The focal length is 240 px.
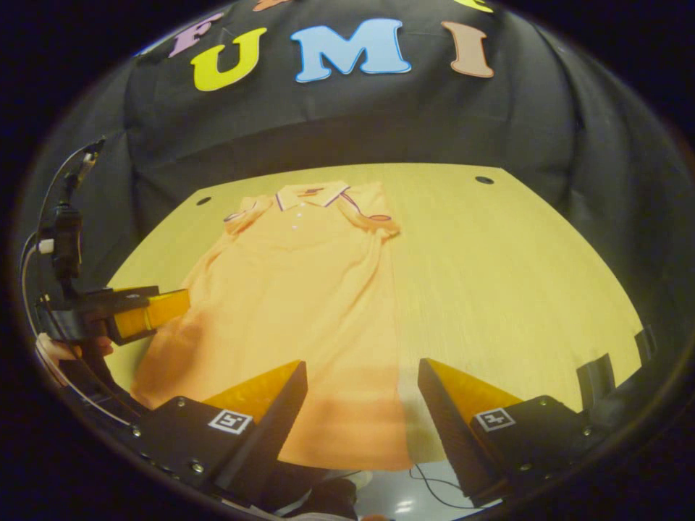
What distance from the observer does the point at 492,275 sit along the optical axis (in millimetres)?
273

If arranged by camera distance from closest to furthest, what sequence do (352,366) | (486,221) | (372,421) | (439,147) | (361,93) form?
1. (372,421)
2. (352,366)
3. (486,221)
4. (361,93)
5. (439,147)

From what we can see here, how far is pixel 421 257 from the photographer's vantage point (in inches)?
12.41

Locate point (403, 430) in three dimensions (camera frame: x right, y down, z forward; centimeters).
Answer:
(4.7, 17.0, 14.7)

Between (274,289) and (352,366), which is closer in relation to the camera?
(352,366)

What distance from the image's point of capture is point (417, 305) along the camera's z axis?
0.254 metres

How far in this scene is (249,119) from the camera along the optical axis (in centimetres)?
58.2

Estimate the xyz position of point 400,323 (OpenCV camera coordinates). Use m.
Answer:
(0.058, 0.077, 0.239)

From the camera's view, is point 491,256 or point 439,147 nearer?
point 491,256

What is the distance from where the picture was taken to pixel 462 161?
2.053ft

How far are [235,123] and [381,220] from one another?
68.7 cm

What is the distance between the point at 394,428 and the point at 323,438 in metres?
0.065

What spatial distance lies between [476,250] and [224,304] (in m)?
0.376

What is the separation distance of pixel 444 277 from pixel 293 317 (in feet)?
0.648

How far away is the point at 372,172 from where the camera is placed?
0.604 metres

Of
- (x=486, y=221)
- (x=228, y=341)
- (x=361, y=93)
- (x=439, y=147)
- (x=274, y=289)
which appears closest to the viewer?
(x=228, y=341)

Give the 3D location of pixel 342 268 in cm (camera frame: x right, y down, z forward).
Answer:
(-0.7, 1.3, 30.9)

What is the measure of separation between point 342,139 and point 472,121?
0.422 m

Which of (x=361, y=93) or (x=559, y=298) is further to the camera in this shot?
(x=361, y=93)

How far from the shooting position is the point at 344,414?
6.54 inches

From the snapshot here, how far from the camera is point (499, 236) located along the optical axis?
335 millimetres

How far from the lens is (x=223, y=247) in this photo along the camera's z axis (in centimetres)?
37.6

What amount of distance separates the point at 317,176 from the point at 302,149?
147mm
